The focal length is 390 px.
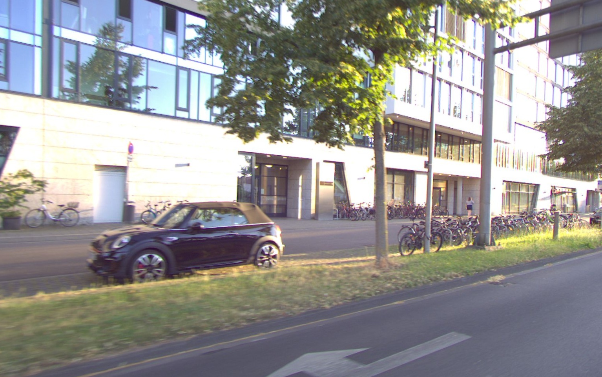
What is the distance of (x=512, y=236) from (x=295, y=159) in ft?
46.6

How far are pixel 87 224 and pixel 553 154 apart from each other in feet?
85.1

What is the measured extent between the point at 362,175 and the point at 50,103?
18165mm

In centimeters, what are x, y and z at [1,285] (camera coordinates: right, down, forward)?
(-510, 158, 665)

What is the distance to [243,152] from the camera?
21227mm

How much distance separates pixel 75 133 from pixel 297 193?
42.5ft

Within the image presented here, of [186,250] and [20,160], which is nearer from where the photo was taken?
[186,250]

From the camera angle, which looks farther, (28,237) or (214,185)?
(214,185)

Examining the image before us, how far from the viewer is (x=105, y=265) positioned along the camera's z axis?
6.66 m

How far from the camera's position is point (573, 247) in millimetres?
12163

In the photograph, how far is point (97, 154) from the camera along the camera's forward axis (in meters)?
16.6

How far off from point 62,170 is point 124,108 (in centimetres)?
363

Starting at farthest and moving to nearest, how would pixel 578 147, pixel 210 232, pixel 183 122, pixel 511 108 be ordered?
pixel 511 108, pixel 578 147, pixel 183 122, pixel 210 232

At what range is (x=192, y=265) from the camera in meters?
7.24

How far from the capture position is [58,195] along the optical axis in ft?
51.6

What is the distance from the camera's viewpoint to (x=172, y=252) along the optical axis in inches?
278

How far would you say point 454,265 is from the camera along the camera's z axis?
322 inches

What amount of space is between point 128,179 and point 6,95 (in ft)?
16.9

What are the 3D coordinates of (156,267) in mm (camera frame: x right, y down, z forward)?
(-2579, 1352, 6958)

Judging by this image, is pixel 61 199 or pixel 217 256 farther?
pixel 61 199

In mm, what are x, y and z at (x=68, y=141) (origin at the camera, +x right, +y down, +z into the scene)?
(-9399, -1805, 15988)

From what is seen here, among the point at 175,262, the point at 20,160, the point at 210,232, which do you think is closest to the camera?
the point at 175,262

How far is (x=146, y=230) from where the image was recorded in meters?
7.11
